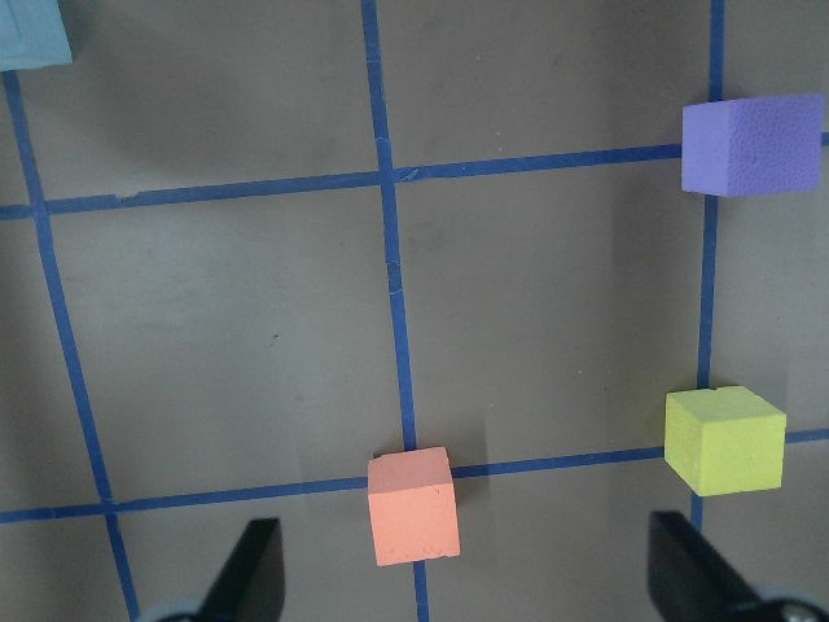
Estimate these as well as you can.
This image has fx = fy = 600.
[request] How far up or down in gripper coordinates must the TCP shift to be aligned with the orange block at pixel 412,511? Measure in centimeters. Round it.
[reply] 11 centimeters down.
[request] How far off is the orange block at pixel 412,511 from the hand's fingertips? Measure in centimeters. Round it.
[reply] 28 centimeters.
